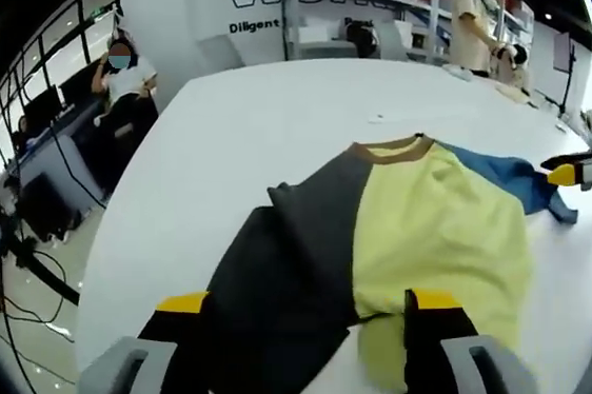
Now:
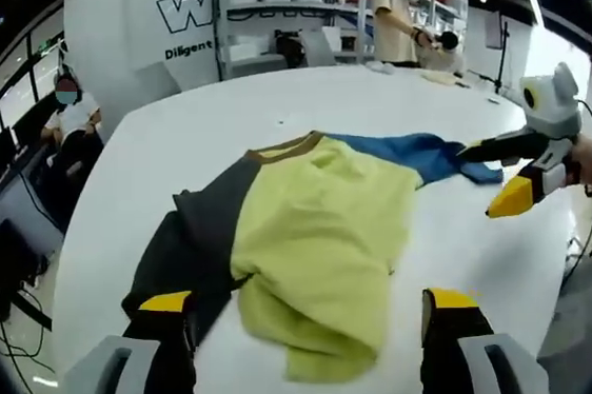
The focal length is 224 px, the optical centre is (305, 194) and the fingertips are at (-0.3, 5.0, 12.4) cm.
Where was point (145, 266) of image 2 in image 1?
[229, 271]
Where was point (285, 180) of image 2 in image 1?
[405, 190]
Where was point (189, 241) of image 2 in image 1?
[293, 250]
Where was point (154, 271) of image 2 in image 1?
[240, 280]
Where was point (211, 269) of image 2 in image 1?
[324, 291]
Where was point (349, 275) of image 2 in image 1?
[495, 325]
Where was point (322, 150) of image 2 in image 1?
[437, 159]
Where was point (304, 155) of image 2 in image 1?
[418, 162]
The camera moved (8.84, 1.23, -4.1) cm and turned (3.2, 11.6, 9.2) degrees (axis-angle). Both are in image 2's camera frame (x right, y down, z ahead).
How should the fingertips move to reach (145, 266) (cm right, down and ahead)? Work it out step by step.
In image 1: (229, 271)
Lens distortion: too large to triangulate
Estimated depth ~ 18.8 cm
Right of the camera ~ -17.3 cm
Down from the camera ~ 7.7 cm
Offset = (right, down, depth) - fingertips = (-17.3, 7.7, 18.8) - (-0.3, 5.0, 12.4) = (-17.0, 2.7, 6.4) cm
Would closing now pinch that exact spot? no
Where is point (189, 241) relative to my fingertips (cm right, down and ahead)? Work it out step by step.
In image 1: (293, 250)
Lens distortion: too large to triangulate
Estimated depth ~ 22.0 cm
Right of the camera ~ -12.9 cm
Down from the camera ~ 5.2 cm
Offset = (right, down, depth) - fingertips = (-12.9, 5.2, 22.0) - (-0.3, 5.0, 12.4) = (-12.6, 0.2, 9.6) cm
Would closing now pinch that exact spot? no
